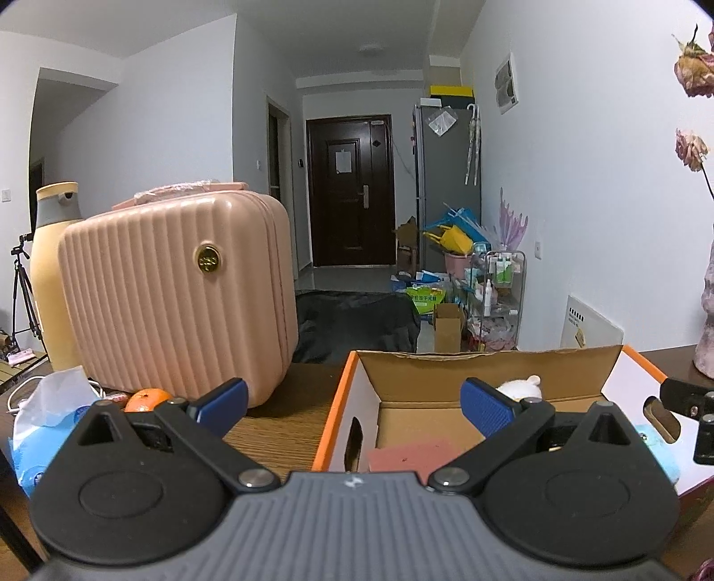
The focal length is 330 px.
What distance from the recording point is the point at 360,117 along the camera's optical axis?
4.151 metres

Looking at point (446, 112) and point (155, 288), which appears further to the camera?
point (446, 112)

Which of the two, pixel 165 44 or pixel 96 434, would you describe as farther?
pixel 165 44

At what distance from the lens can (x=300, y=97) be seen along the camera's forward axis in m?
4.074

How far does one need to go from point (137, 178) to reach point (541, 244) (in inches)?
124.84

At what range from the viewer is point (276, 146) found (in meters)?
3.562

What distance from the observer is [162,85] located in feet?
7.039

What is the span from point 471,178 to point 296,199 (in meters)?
2.285

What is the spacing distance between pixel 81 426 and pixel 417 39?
3.876 m

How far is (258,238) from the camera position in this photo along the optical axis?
1.005ft

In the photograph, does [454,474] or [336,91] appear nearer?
[454,474]

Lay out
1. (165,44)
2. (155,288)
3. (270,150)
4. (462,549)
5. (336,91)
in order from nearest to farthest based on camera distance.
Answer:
(462,549), (155,288), (165,44), (270,150), (336,91)

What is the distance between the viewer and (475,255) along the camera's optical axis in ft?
6.511

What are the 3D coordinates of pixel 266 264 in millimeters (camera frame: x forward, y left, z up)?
(326, 89, 34)

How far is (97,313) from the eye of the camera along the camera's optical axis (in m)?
0.319

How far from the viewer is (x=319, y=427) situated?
33.2 centimetres

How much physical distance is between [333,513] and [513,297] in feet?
6.711

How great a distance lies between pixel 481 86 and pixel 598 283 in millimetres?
2069

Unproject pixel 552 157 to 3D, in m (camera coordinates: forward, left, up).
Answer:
(1.295, -0.944, 0.673)

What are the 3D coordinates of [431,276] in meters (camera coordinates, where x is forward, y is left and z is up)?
(2.732, -0.630, 0.182)

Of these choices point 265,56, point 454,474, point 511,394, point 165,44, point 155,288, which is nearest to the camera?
point 454,474

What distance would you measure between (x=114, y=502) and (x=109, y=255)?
0.354 m

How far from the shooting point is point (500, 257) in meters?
1.743
